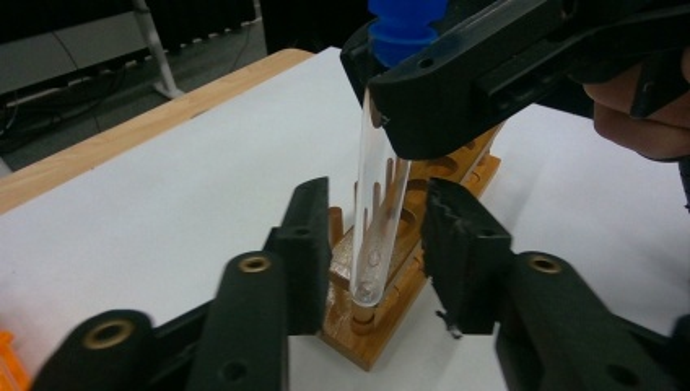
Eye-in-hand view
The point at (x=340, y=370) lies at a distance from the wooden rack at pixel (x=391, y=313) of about five centimetres.
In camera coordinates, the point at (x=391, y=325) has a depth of twenty-three centimetres.
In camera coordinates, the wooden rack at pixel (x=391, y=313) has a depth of twenty-three centimetres.
